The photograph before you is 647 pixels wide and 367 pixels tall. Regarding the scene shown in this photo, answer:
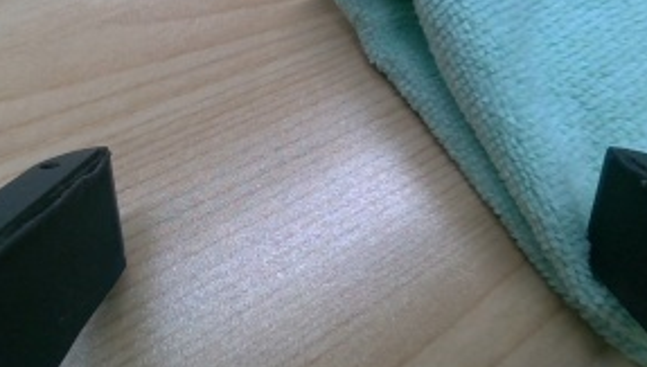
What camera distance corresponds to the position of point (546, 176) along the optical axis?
90 mm

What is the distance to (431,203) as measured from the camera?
110mm

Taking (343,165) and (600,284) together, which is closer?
(600,284)

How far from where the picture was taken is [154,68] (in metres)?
0.119

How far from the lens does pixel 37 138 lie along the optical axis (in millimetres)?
109

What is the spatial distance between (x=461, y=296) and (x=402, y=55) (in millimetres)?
58

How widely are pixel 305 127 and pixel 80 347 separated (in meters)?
0.065

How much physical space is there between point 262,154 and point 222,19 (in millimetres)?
42

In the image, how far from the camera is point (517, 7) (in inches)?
3.79

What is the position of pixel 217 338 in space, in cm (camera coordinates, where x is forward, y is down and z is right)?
(9.5, 3.0, -2.0)

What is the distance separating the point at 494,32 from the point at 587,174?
33 mm

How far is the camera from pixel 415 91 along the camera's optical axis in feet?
0.381

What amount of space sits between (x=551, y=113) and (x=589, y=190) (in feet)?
0.053

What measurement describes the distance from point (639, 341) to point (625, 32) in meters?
0.069

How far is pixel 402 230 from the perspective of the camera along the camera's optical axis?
0.107 meters

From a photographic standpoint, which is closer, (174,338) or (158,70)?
(174,338)

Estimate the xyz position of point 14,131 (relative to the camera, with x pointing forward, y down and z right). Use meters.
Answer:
(0.109, -0.012, -0.069)

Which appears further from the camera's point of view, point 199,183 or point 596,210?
point 199,183

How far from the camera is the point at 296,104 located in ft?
0.388

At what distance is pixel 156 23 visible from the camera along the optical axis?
12.5 centimetres

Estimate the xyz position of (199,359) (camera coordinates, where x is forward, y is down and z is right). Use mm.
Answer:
(93, 33, -23)
